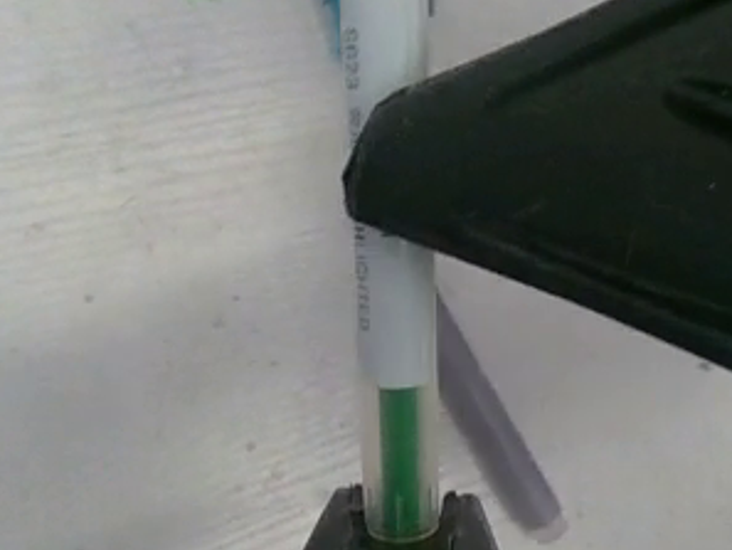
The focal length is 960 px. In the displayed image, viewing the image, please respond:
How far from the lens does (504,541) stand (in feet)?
0.822

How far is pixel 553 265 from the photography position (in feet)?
0.321

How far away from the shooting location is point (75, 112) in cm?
22.4

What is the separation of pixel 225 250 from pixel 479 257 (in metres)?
0.138

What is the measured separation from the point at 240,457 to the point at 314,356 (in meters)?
0.030

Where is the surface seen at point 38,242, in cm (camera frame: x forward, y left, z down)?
(22.0, 7.1, -0.7)

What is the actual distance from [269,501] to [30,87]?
10.8 centimetres

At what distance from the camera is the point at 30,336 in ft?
0.717

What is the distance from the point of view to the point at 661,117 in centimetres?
9.2

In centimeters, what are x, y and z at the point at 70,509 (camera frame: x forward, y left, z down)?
(21.9, 6.6, 5.3)

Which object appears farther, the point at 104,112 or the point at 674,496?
the point at 674,496

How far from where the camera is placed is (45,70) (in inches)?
8.77

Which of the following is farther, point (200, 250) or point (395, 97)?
point (200, 250)

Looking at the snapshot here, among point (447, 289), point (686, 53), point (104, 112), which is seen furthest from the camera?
point (447, 289)

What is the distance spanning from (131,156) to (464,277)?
86 millimetres

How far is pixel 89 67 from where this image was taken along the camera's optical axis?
8.88 inches

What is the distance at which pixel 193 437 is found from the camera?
0.228m

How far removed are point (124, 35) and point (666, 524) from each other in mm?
192

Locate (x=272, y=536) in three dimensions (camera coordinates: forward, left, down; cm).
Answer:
(23.2, 2.2, 6.3)

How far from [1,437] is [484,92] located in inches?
6.21

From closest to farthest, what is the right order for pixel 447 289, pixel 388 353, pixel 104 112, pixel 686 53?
pixel 686 53 → pixel 388 353 → pixel 104 112 → pixel 447 289

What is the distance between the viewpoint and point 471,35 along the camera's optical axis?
10.02 inches

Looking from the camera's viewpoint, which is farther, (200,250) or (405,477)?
(200,250)
